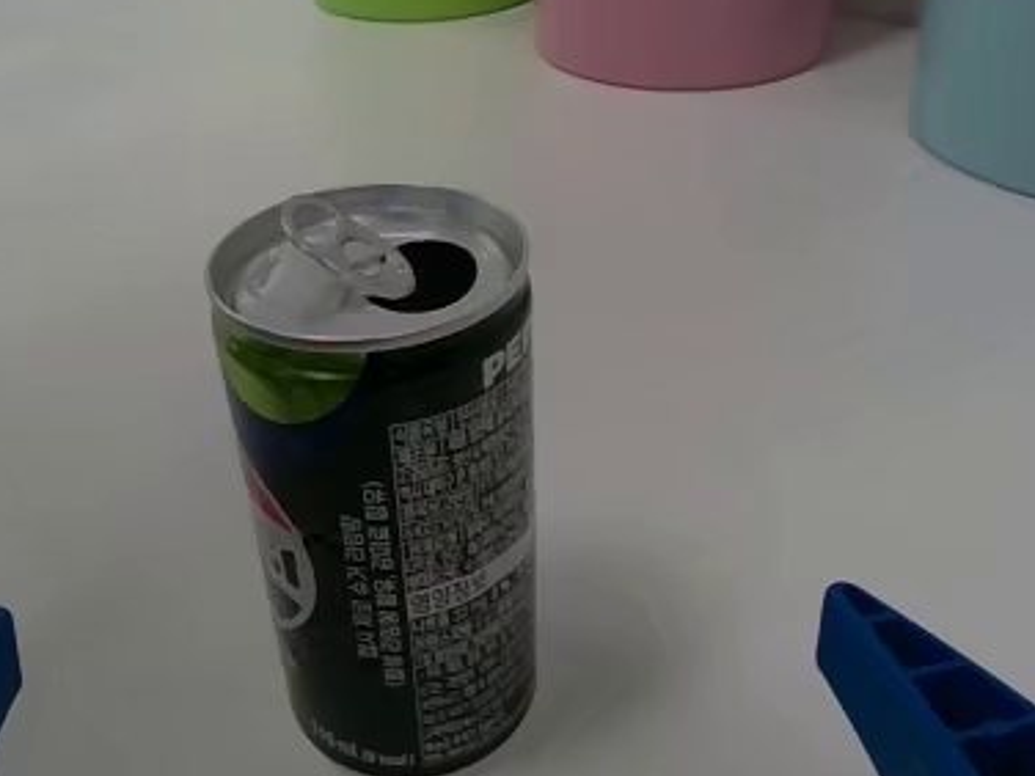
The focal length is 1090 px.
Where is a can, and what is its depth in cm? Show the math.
Position in the image: (375, 493)
Opposite edges: (246, 485), (535, 480)
Apparent size = sqrt((535 - 246)^2 + (485 - 480)^2) = 289 px
Real size: about 4.9 cm
Depth = focal length * real size / apparent size = 1090 * 4.9 / 289 = 18.5 cm
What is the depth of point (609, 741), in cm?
21.2
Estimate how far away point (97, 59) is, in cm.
61.1
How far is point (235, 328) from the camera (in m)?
0.163
